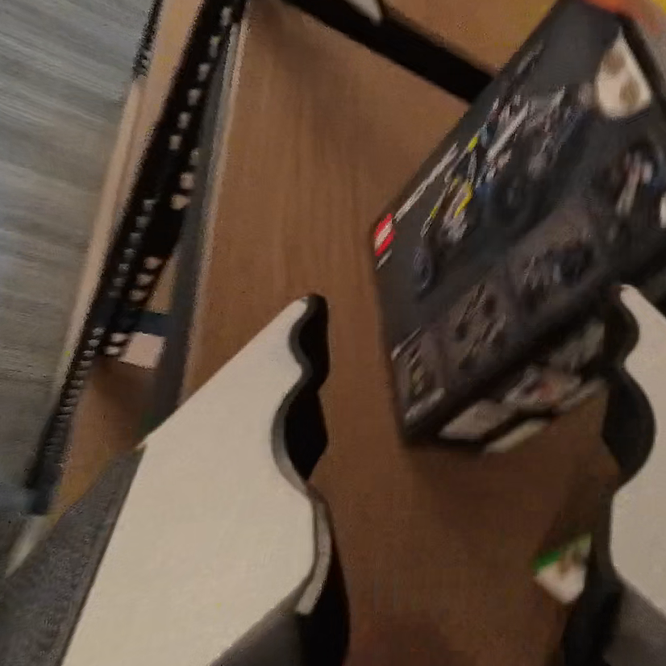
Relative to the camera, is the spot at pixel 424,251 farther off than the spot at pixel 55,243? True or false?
false

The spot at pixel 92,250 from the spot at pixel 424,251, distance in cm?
Roughly 144.7 centimetres.

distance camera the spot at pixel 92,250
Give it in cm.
Its depth is about 166.2 centimetres.

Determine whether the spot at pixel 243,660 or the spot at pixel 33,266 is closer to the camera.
It looks like the spot at pixel 243,660 is nearer.

